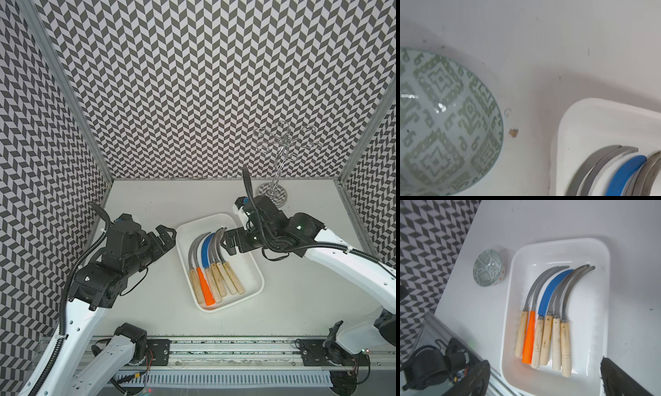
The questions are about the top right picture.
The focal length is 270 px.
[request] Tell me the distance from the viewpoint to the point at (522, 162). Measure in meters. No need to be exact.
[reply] 0.35 m.
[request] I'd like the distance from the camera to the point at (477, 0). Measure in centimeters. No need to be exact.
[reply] 40 cm.
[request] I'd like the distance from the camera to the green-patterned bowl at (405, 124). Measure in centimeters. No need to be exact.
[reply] 32 cm.
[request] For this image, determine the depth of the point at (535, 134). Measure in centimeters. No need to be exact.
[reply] 36 cm.
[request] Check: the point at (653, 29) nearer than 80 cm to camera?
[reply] Yes.
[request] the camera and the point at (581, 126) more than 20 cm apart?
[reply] Yes.
